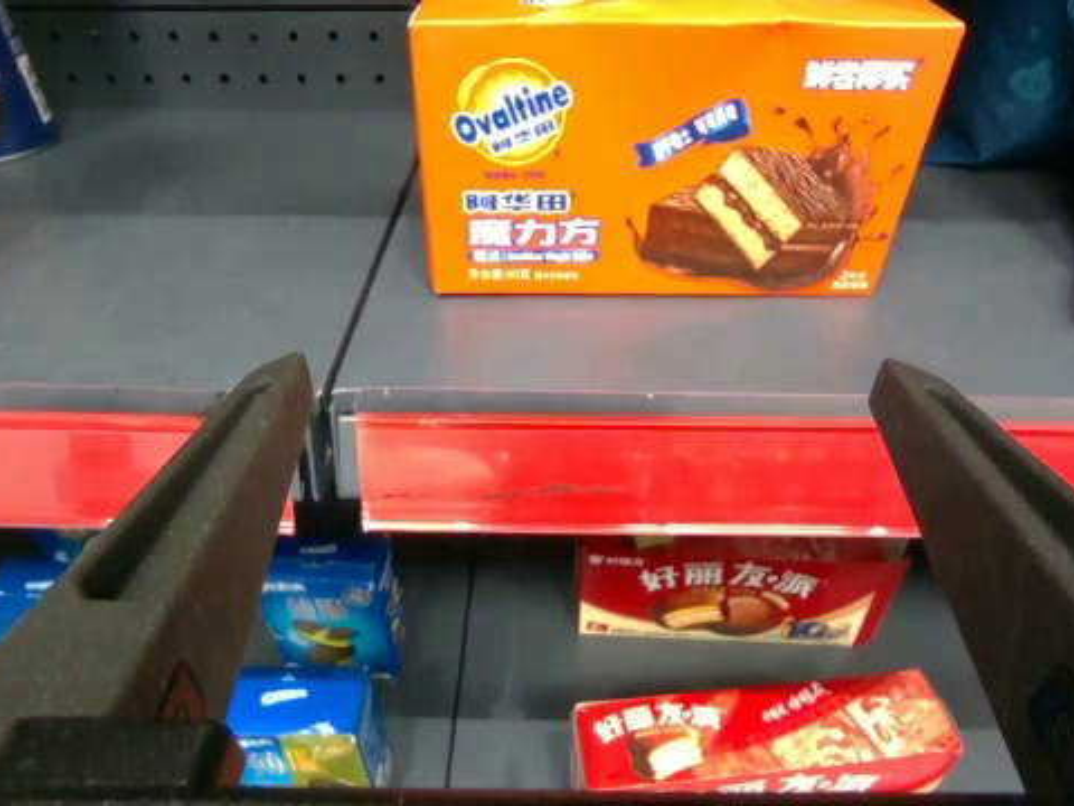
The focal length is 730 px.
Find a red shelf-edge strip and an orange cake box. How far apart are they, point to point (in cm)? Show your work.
Red shelf-edge strip: pixel (462, 471), depth ≈ 23.8 cm
Orange cake box: pixel (674, 142), depth ≈ 24.3 cm
Difference in the image plane ≈ 13.0 cm
Depth difference = 24.3 - 23.8 = 0.5 cm
Total distance = √(difference in the image plane² + depth difference²) = √(13.0² + 0.5²) = 13.0 cm
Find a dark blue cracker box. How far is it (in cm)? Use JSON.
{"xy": [332, 605], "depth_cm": 53.0}
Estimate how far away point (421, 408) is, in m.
0.24
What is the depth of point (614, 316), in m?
0.27
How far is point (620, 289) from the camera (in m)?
0.28
